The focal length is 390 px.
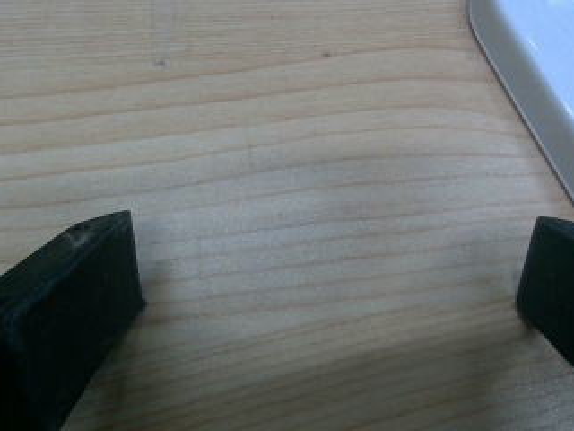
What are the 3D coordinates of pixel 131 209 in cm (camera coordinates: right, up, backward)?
(-4.2, 0.2, -10.7)

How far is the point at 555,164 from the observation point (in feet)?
0.362

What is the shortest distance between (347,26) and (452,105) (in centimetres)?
4.7

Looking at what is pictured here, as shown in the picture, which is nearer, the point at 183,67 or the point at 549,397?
the point at 549,397

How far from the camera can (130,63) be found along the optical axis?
12.9 centimetres

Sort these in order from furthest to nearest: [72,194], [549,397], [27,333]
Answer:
[72,194]
[549,397]
[27,333]

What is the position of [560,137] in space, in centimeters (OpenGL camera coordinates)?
(7.7, 2.2, -10.7)

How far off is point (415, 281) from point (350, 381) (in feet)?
0.096

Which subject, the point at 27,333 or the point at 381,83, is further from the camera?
the point at 381,83

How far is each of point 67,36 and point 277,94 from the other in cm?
7.7

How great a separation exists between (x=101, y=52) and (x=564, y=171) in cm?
14.9

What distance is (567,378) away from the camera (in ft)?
0.286

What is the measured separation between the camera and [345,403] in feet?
0.282

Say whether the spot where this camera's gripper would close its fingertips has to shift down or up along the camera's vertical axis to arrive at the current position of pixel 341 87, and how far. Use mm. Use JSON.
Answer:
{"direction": "up", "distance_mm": 48}

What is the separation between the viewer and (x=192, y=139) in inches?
4.56

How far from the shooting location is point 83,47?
0.132 metres

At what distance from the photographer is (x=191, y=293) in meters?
0.097

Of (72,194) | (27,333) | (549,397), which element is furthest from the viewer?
(72,194)

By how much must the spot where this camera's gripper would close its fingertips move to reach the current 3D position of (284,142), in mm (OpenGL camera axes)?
(-12, 29, -2)

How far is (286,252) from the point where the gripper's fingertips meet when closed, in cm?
1.7

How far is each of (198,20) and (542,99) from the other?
0.114 meters

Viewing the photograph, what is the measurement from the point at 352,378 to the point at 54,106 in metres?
0.117

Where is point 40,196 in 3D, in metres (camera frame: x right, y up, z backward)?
(-0.068, 0.005, -0.108)

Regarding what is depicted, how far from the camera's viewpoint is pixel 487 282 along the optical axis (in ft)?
0.317

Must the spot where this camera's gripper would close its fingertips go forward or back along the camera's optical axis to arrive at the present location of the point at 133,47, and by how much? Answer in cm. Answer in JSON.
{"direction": "forward", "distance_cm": 1.8}

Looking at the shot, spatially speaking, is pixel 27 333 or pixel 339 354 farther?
pixel 339 354

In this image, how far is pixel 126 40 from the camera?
133 millimetres
